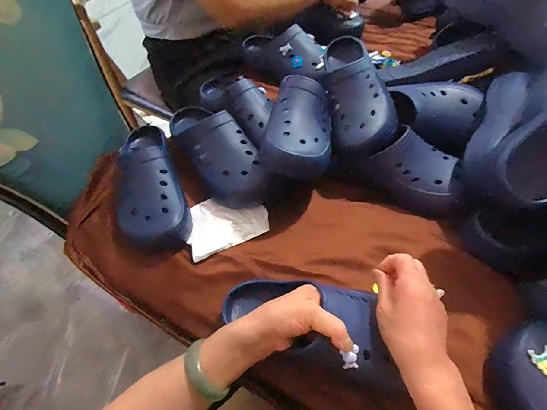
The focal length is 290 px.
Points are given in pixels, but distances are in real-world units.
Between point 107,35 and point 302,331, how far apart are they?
6.433 feet

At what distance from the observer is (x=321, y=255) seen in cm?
46.9

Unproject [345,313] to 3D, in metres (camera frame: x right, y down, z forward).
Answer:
(0.080, 0.120, 0.326)

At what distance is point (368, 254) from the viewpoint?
18.00 inches

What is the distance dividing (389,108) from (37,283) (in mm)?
1332

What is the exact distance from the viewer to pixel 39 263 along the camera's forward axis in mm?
1134

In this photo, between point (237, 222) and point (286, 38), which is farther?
point (286, 38)

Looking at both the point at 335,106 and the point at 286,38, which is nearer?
the point at 335,106

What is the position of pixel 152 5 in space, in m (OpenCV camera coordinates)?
(-0.345, -0.569, 0.839)

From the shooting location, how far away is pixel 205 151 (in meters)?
0.526

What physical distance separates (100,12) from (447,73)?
161.8 centimetres

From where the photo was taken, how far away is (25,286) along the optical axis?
113.6 cm

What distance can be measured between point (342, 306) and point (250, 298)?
13.4 centimetres

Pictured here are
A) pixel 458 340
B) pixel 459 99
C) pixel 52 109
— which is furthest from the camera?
pixel 52 109

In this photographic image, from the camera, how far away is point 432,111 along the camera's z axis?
52.7cm

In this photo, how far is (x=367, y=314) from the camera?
34.2 centimetres

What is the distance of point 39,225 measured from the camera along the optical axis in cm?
122.9

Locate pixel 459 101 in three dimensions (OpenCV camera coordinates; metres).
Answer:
(0.329, -0.183, 0.520)

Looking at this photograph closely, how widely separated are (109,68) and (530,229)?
152.6 cm

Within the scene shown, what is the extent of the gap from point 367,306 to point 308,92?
353 millimetres

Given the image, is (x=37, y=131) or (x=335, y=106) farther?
(x=37, y=131)

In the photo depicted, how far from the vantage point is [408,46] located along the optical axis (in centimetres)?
82.8

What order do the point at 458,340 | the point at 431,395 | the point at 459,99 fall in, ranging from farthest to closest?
the point at 459,99, the point at 458,340, the point at 431,395
